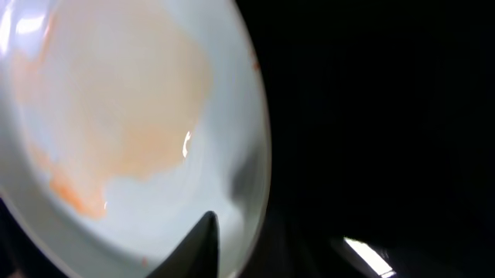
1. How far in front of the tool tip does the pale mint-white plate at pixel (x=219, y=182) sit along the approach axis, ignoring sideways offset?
about 2.2cm
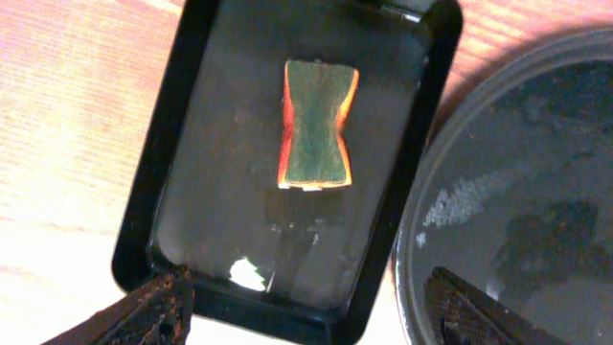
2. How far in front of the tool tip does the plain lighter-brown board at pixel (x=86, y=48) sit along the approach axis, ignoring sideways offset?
about 20.0cm
